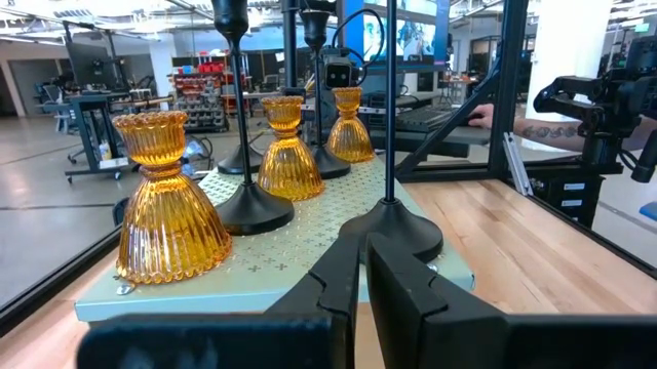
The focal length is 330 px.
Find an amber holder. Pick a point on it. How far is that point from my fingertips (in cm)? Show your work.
Where the fingertips would meet: pixel (362, 245), depth ≈ 11.0 cm
Amber holder: pixel (168, 200), depth ≈ 21.2 cm
Ahead = object depth - fingertip depth = 21.2 - 11.0 = 10.2 cm
Right of the fingertips ≈ -11.4 cm
Down from the fingertips ≈ -1.1 cm
Distance = √(ahead² + right² + down²) = √(10.2² + (-11.4)² + (-1.1)²) = 15.3 cm
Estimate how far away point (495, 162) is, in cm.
64.3
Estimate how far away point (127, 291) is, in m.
0.212
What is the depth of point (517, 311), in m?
0.300
